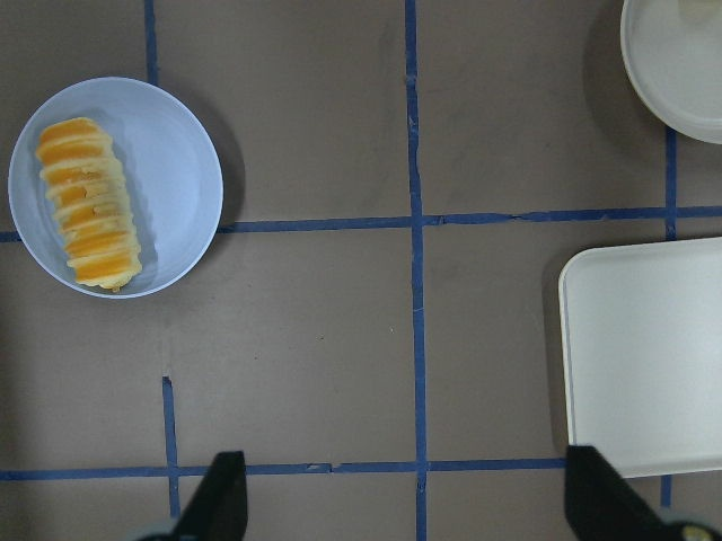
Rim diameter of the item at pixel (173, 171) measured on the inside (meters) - 0.19 meters
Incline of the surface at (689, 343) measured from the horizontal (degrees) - 0 deg
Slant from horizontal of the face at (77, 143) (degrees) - 24 deg
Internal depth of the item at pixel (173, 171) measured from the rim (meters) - 0.02 meters
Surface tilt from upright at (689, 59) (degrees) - 89 deg
